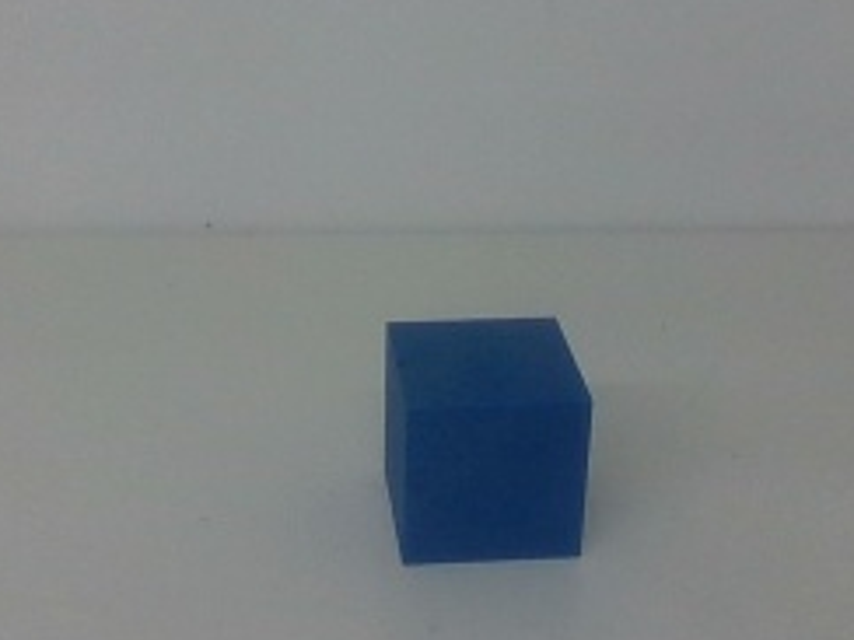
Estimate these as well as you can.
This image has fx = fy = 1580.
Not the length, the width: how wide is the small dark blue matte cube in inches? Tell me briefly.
Probably around 2.1in.
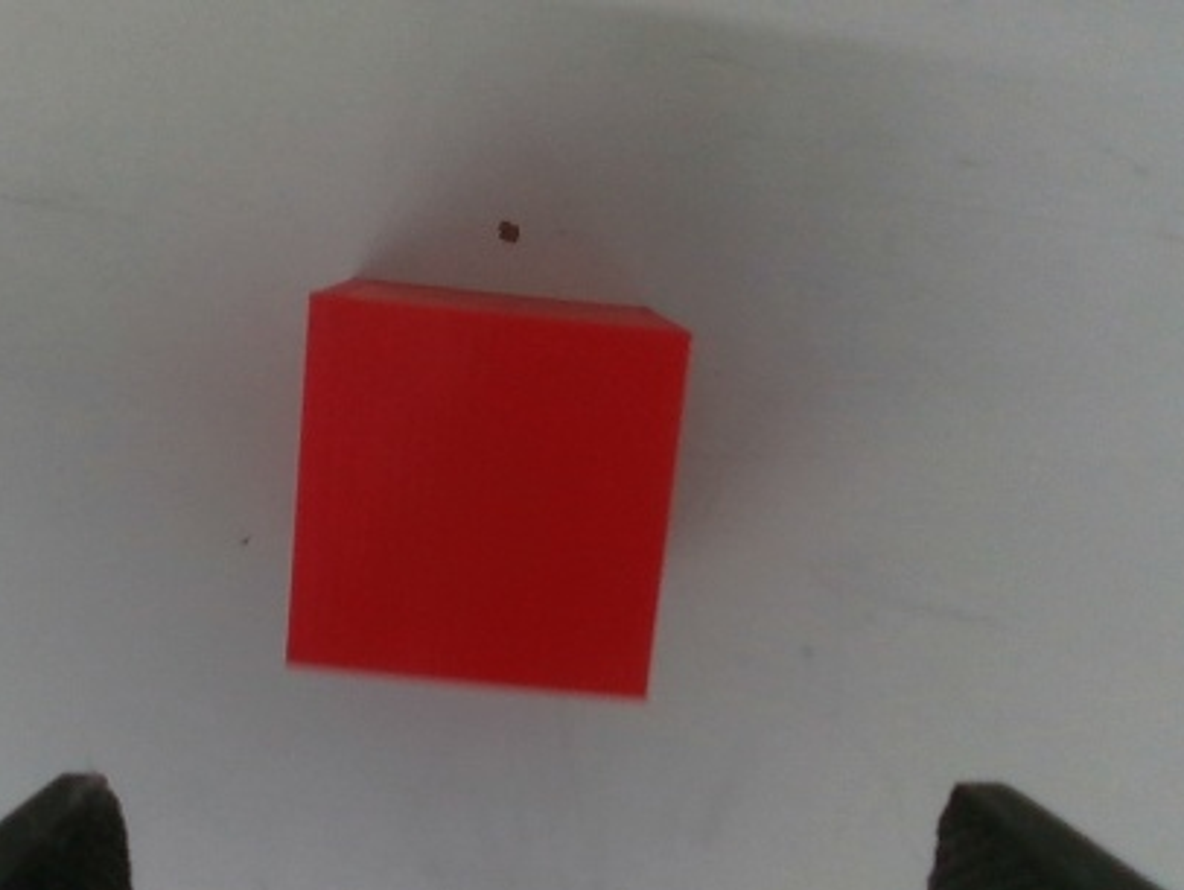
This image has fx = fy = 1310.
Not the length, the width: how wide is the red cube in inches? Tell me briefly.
Probably around 1.8in.
